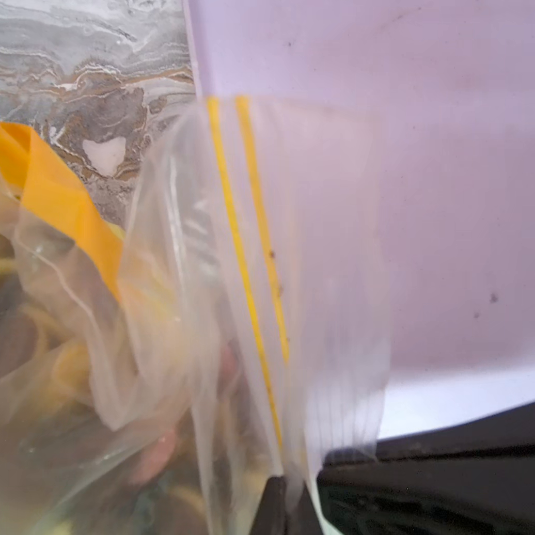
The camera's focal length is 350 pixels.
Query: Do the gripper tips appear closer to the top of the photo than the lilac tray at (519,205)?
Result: No.
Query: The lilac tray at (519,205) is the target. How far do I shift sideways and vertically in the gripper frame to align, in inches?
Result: It's 4.2 inches to the right and 2.0 inches up in the gripper's frame.
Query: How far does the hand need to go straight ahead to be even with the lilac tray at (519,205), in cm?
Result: Close to 9.7 centimetres.
